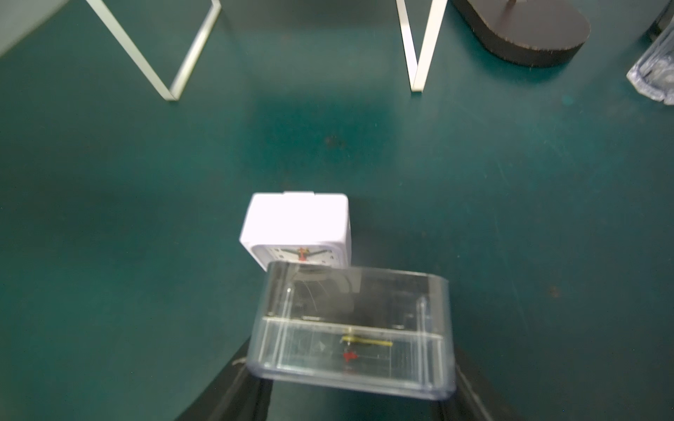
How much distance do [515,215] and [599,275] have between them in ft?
0.214

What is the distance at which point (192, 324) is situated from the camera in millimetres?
172

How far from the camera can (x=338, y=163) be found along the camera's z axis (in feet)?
0.772

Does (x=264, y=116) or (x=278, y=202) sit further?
(x=264, y=116)

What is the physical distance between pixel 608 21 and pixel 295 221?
501mm

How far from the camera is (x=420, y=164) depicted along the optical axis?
0.230m

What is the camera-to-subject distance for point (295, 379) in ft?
0.223

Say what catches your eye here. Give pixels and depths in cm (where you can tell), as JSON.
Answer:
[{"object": "white square clock", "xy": [297, 222], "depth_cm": 13.9}, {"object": "clear square clock", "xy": [353, 328]}]

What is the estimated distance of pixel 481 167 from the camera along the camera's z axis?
0.741ft

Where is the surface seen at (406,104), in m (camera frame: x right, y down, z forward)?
(0.075, -0.110, 0.270)

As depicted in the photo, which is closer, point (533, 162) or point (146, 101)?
point (533, 162)

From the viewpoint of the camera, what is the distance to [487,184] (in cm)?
21.7

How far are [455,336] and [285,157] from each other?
0.204 metres

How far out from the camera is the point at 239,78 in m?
0.306

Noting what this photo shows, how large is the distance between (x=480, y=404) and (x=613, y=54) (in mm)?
444

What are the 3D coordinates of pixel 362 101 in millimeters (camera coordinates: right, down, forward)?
(26, -115, 275)

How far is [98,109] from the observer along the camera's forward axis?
289mm

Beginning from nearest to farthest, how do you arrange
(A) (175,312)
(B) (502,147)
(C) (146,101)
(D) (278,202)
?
1. (D) (278,202)
2. (A) (175,312)
3. (B) (502,147)
4. (C) (146,101)
